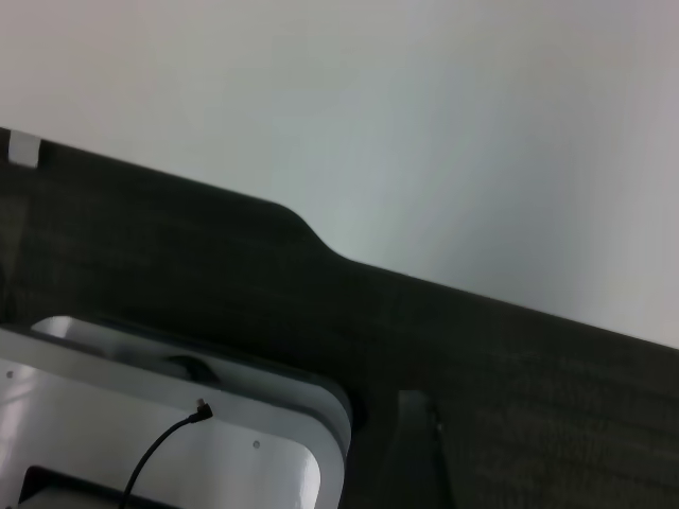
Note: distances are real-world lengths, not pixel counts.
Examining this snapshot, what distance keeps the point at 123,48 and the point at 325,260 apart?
2.409 ft

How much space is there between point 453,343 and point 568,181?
2.410 feet

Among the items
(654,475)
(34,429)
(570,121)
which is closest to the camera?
(570,121)

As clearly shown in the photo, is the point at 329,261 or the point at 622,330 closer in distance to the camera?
the point at 622,330

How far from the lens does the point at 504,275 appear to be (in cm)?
46.1

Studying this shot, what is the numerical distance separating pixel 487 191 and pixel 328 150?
0.385ft

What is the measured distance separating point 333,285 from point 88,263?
463mm

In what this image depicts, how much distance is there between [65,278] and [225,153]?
87.2cm

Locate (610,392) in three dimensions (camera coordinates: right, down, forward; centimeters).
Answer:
(48.4, 23.3, 114.0)

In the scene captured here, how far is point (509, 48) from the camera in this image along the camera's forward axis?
0.45 m

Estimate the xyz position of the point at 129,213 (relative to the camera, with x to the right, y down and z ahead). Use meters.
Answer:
(-0.380, -0.087, 1.210)

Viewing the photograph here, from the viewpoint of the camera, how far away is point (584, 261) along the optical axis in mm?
457

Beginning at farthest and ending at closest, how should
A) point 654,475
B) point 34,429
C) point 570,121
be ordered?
point 654,475 > point 34,429 > point 570,121

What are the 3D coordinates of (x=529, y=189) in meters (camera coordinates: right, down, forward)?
(0.138, -0.050, 0.457)

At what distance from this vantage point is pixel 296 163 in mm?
468

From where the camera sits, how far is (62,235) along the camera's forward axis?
122.4 centimetres

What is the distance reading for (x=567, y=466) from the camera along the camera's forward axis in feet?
3.82

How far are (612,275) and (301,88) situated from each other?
256 millimetres

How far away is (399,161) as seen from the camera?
463 millimetres

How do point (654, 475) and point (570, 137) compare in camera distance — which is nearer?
point (570, 137)

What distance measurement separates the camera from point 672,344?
1.490 feet

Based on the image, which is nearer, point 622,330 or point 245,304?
point 622,330

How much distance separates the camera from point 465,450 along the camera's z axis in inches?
46.10
